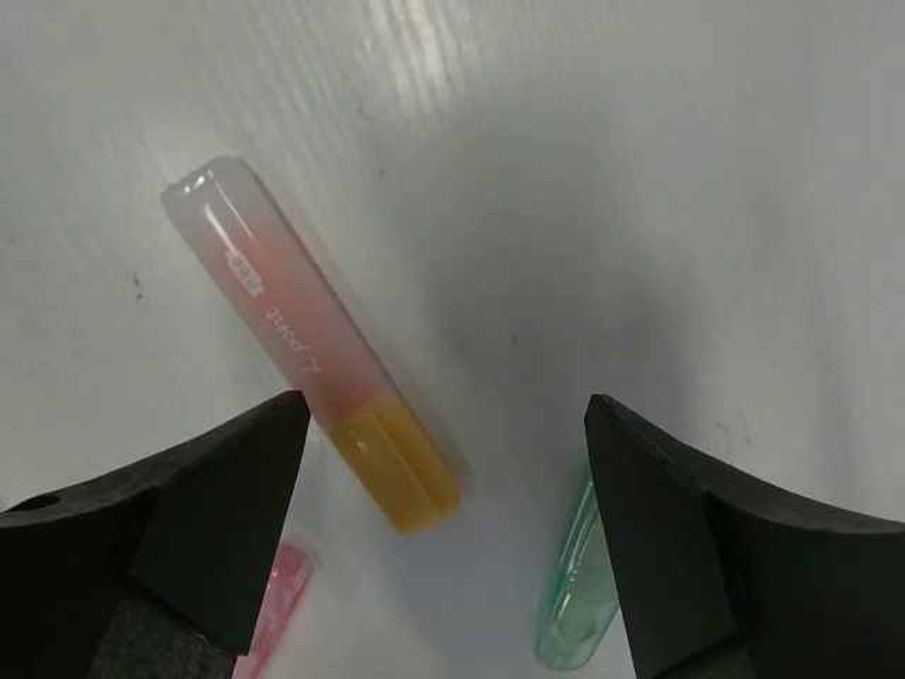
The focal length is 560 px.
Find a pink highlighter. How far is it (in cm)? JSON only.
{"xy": [231, 222], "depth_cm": 14.4}
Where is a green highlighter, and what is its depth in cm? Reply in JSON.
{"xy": [586, 600], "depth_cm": 17.7}
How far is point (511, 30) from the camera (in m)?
0.131
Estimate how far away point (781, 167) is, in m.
0.142
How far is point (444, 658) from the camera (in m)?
0.201
